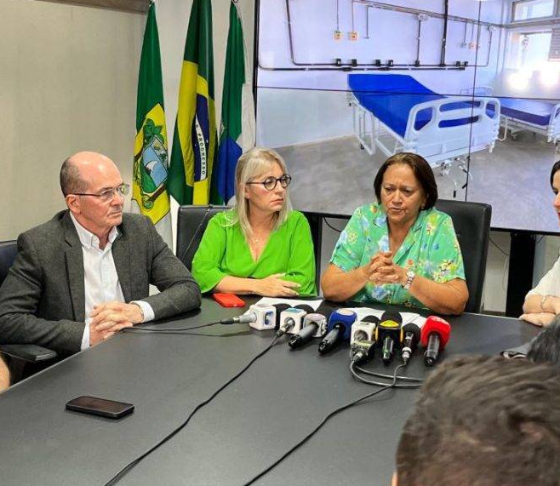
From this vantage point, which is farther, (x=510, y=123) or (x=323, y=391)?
(x=510, y=123)

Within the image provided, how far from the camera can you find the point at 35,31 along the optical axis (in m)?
4.04

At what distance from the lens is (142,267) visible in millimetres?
2852

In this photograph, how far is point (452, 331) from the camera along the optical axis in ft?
8.35

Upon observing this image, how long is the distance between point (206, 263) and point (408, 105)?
1.93 metres

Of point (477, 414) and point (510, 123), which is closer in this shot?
point (477, 414)

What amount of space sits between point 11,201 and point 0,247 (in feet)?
4.49

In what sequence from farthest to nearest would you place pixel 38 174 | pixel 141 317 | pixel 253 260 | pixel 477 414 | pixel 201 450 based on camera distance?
pixel 38 174 → pixel 253 260 → pixel 141 317 → pixel 201 450 → pixel 477 414

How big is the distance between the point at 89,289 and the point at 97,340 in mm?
334

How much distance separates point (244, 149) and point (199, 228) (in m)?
1.58

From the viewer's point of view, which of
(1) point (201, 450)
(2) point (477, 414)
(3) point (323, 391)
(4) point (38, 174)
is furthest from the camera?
(4) point (38, 174)

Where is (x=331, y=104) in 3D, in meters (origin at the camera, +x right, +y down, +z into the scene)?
(0.29, -0.77, 4.55)

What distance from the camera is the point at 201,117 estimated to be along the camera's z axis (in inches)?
182

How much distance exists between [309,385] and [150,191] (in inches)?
107

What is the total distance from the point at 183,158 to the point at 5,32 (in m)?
1.19

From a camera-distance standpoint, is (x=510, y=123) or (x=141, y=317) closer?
(x=141, y=317)

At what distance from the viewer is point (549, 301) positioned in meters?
2.69

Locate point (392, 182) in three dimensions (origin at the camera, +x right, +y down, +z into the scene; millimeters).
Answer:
(393, -210, 2855)

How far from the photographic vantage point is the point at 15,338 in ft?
8.23

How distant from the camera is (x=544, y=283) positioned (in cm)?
293

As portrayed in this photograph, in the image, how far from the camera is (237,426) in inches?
71.6

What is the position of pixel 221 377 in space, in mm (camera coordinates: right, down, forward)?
(-150, 347, 2106)

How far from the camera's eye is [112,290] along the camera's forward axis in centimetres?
280
